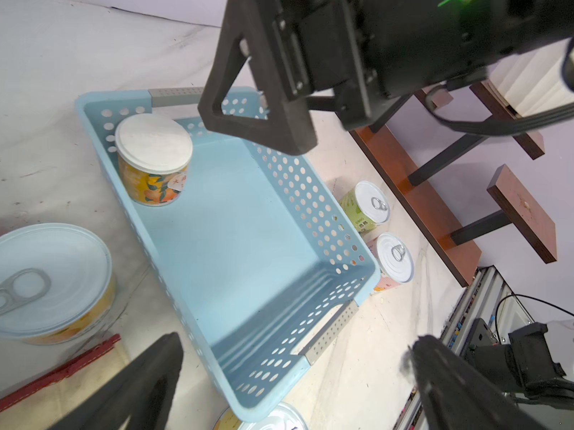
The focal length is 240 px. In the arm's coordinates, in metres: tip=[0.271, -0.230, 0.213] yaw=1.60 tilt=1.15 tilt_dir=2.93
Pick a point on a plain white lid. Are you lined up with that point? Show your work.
Plain white lid: at (153, 156)
Spot straight below the gripper: (206, 378)
Offset right in the picture ≈ -0.098 m
Offset up in the picture ≈ 0.161 m
Picture right, in the arm's axes = (cos(yaw), sin(yaw)) = (cos(1.60), sin(1.60)) = (-0.029, 1.000)
Picture up, in the arm's axes = (-sin(yaw), cos(yaw)) = (-1.000, -0.029)
Move = offset right · picture right + offset up · picture up = -0.098 · (-0.029, 1.000) + 0.161 · (-1.000, -0.029) = (-0.158, -0.103) m
New position = tip + move = (0.271, -0.230) + (-0.158, -0.103) = (0.113, -0.333) m
Length of the move = √((-0.158)² + (-0.103)²) = 0.189 m
Lined up (within 0.02 m)? 0.189 ≥ 0.02, so no
